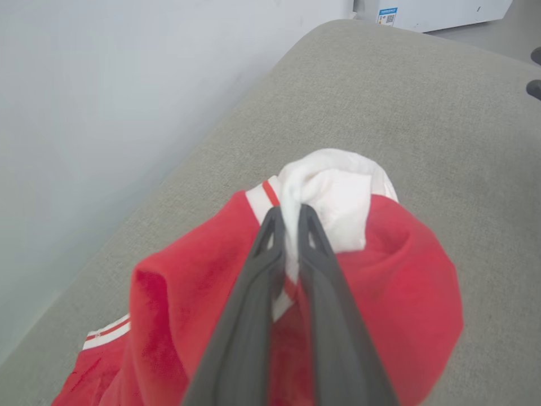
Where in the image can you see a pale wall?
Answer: (x=27, y=140)
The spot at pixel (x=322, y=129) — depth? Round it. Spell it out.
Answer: fourteen inches
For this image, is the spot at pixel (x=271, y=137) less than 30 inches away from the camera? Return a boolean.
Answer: true
